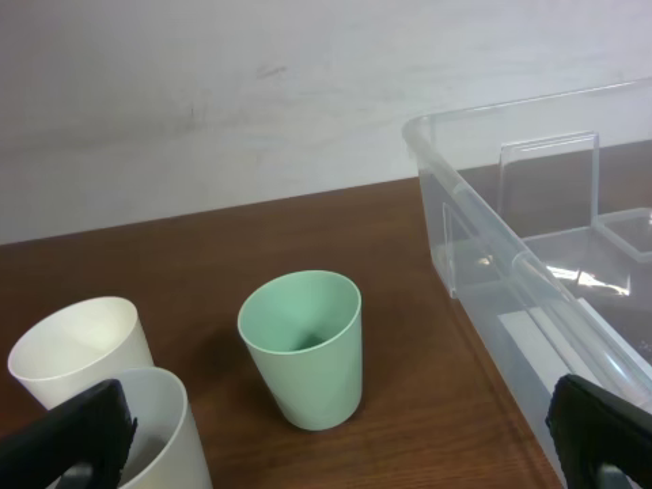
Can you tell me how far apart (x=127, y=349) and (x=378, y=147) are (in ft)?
1.43

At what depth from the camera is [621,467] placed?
0.233ft

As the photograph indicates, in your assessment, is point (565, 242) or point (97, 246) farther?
point (97, 246)

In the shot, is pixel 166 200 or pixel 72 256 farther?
pixel 166 200

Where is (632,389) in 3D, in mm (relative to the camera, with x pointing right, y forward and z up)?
(92, 128, -44)

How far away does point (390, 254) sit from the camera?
0.47 m

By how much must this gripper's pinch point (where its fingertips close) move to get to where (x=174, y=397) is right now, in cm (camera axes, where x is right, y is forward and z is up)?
(-8.6, 14.8, -5.0)

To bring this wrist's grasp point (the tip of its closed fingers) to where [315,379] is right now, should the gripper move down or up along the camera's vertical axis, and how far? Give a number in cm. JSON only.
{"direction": "down", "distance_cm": 4.4}

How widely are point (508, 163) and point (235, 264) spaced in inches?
12.03

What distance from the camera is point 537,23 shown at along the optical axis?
542 mm

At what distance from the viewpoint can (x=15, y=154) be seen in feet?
1.97

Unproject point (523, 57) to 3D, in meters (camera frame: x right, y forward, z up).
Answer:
(0.257, 0.561, 0.243)

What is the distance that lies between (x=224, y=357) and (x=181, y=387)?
0.14 metres

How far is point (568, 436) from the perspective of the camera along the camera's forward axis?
0.285 ft

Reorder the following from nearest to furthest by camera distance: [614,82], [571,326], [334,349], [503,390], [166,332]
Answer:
[571,326] < [334,349] < [503,390] < [166,332] < [614,82]

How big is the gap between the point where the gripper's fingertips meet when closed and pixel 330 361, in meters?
0.16

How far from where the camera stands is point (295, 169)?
623mm

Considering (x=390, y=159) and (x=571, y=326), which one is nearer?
(x=571, y=326)

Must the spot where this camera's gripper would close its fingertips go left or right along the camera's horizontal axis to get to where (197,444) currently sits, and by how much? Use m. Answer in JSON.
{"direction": "left", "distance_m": 0.069}

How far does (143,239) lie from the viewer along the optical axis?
1.967 ft

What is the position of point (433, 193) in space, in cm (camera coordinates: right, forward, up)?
(8.6, 34.8, 4.0)

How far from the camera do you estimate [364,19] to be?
1.763 feet

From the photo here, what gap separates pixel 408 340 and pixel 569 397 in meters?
0.27

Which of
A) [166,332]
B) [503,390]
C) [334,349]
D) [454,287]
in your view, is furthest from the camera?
[166,332]

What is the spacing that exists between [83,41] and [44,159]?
169mm

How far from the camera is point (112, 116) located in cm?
58.2

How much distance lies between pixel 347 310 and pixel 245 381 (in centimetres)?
10.9
